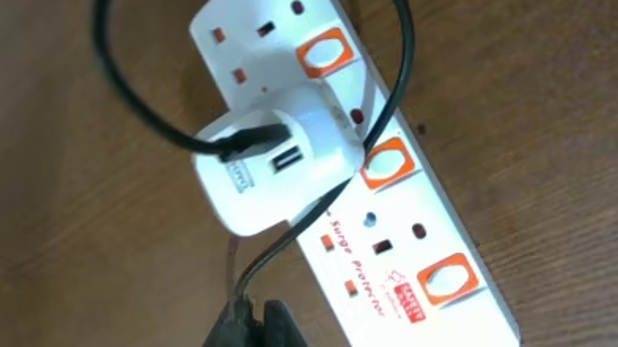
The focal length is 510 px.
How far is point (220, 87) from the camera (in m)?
0.243
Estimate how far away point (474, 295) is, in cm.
20.5
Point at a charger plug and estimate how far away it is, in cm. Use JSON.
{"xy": [268, 184], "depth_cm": 20.1}
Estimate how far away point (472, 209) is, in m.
0.224
